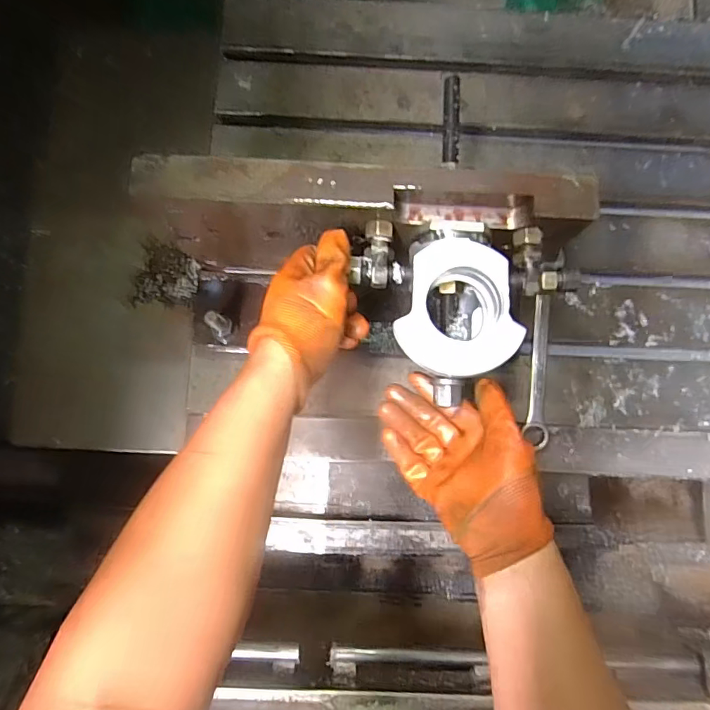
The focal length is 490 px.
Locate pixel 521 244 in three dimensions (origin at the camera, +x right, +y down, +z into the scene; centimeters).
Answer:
(14.9, -9.9, 43.5)

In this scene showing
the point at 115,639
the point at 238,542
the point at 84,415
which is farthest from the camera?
the point at 84,415

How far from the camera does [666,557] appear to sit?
1.208m

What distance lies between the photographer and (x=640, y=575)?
3.421 ft

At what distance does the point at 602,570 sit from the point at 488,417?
91.7 centimetres

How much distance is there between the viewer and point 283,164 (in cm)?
41.0

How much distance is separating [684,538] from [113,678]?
4.598 ft

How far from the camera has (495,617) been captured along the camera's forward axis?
359 mm

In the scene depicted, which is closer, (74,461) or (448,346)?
(448,346)

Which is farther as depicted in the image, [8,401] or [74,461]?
[74,461]

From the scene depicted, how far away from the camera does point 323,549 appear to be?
90.1 cm

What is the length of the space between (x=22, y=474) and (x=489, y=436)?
1.138 m

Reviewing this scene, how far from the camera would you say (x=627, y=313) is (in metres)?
0.650

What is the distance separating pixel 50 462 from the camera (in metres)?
1.132

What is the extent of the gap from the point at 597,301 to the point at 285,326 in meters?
0.469

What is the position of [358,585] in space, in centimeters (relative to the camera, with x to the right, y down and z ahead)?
(0.7, 50.1, 105.4)

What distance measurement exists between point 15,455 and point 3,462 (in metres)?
0.026

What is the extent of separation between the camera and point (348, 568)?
3.480 ft

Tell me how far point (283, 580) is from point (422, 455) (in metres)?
0.767

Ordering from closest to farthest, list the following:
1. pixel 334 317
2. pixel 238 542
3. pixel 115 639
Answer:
pixel 115 639, pixel 238 542, pixel 334 317

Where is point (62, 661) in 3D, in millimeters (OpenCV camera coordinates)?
(-151, 158, 251)

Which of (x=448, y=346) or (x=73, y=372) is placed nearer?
(x=448, y=346)

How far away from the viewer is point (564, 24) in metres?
0.714
